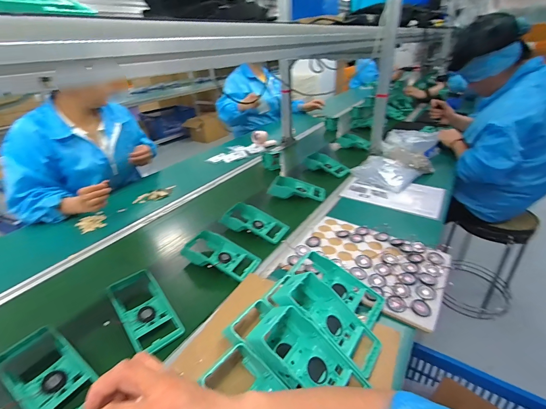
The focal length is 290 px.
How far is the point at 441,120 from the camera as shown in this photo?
4.483 feet

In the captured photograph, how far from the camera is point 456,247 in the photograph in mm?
1525

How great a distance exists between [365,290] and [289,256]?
0.620ft

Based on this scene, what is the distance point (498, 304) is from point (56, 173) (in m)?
2.125

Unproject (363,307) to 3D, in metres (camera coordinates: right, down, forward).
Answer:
(0.182, 0.207, 0.576)

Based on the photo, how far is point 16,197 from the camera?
2.992 ft

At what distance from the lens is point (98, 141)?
1.040 metres

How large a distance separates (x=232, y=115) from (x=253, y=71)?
0.438 meters

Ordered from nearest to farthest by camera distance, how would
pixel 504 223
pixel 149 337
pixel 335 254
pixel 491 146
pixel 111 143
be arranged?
pixel 149 337, pixel 335 254, pixel 491 146, pixel 111 143, pixel 504 223

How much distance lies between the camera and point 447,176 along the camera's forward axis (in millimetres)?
1129

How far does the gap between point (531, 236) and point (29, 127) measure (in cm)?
195.6

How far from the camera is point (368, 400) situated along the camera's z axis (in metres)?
0.345

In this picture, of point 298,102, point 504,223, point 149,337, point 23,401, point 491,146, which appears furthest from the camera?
point 298,102

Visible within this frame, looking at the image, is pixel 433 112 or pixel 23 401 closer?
pixel 23 401

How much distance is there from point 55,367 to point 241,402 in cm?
40.2

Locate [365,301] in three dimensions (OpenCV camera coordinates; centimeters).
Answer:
(18.6, 19.6, 57.5)

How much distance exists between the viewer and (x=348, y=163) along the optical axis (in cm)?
149.8

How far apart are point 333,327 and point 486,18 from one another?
47.15 inches

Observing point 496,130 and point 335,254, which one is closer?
point 335,254

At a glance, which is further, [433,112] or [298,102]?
[298,102]

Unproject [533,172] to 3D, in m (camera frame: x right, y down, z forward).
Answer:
(1.047, -0.130, 1.152)

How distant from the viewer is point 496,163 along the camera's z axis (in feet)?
3.285

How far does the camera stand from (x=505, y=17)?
0.864 metres
